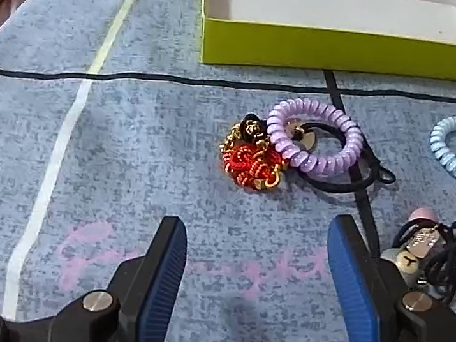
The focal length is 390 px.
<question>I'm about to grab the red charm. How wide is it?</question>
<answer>2.8 centimeters.</answer>
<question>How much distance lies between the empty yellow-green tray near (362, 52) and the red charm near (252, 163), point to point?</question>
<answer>12.0 centimeters.</answer>
